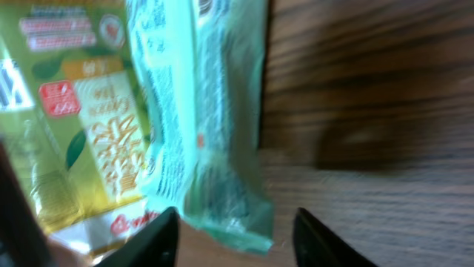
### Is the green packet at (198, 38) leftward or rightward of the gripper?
left

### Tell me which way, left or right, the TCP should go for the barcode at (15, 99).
left

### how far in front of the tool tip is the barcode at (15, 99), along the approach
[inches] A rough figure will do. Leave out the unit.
1

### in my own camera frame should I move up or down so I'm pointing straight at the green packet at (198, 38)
up

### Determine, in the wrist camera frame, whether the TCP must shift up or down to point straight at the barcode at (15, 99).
up

